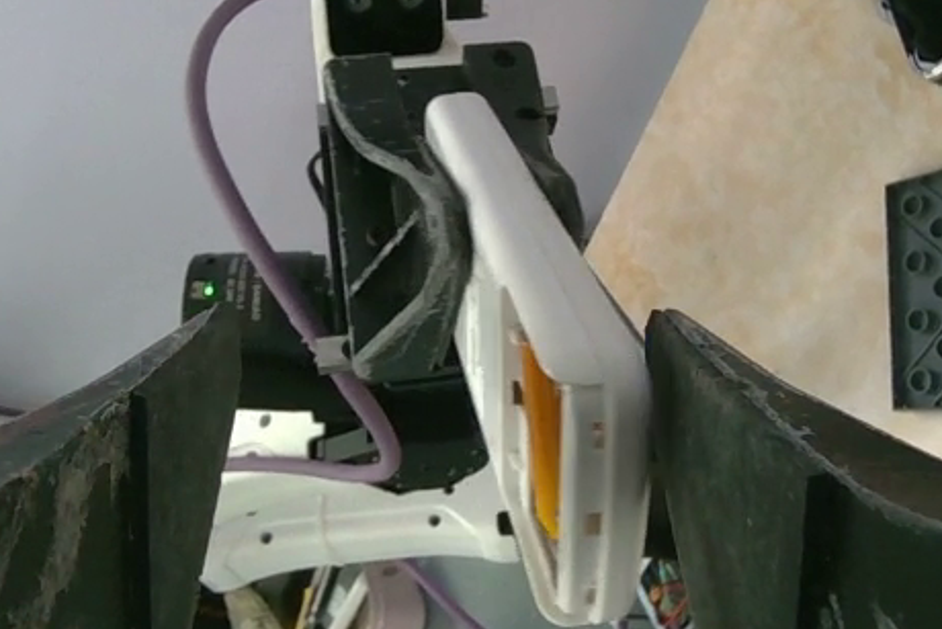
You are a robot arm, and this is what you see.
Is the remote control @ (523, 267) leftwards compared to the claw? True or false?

false

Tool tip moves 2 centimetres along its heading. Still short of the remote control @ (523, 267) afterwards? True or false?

false

